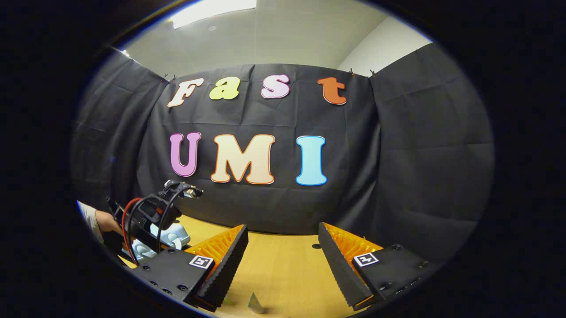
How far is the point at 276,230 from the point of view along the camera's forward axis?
0.71m

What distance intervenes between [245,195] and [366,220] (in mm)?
789

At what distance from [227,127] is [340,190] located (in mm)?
768

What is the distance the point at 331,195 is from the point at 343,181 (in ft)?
0.37

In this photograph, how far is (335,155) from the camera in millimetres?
762

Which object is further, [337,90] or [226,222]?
[337,90]

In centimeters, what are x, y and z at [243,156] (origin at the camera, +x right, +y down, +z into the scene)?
(-21.4, -1.6, 74.4)

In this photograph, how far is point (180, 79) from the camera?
836 millimetres

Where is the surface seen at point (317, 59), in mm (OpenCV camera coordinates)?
(588, -1965, 1819)

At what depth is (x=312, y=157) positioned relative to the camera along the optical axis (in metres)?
0.76

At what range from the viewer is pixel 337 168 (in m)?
0.75

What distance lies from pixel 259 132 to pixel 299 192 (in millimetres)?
434

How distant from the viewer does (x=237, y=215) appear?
0.71m

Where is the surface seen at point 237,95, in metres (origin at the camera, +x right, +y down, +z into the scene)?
(-0.300, -0.479, 0.812)

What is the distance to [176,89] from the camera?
0.81 m

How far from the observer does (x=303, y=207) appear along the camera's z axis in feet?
2.37

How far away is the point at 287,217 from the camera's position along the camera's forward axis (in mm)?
717

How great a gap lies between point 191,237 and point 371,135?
1.27 metres

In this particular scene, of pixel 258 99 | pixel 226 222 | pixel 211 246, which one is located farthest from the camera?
pixel 258 99

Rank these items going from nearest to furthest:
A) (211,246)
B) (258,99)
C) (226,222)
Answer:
(211,246) → (226,222) → (258,99)

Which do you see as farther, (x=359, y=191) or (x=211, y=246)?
(x=359, y=191)

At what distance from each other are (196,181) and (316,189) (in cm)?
69.5
